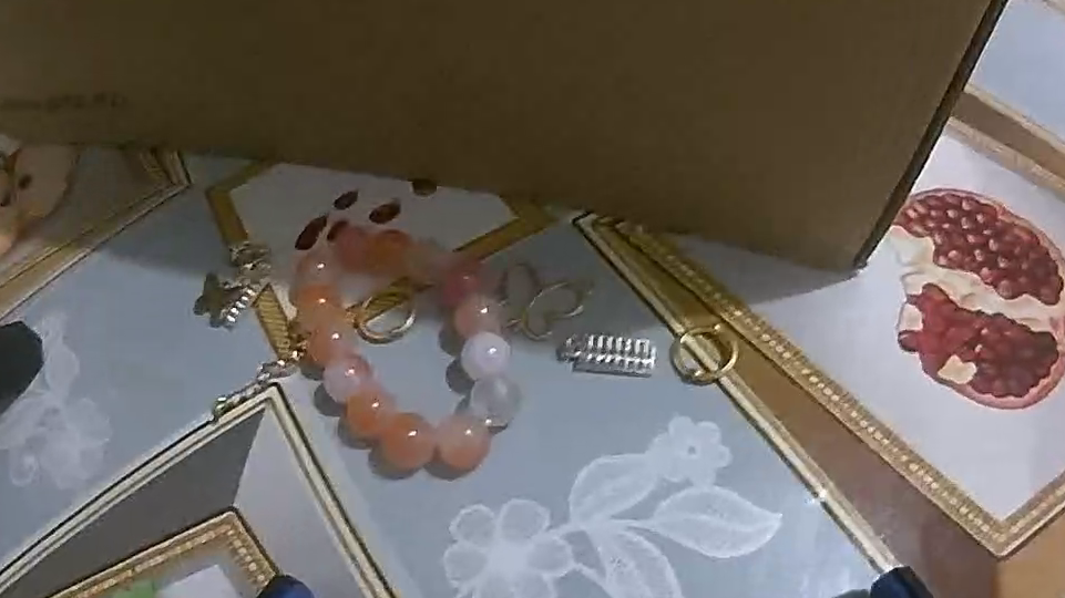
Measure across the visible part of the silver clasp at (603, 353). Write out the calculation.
True size ~ 2.0 cm
Edges: (555, 349), (656, 359)
Size in the image = sqrt((656 - 555)**2 + (359 - 349)**2) = 101 px
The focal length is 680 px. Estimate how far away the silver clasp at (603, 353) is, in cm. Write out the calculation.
Depth = focal length * true size / size in the image = 680 * 2.0 / 101 = 13.5 cm
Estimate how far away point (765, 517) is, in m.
0.121
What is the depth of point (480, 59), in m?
0.115
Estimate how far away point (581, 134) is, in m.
0.128
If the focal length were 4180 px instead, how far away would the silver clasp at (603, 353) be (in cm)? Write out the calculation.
Depth = focal length * true size / size in the image = 4180 * 2.0 / 101 = 82.8 cm
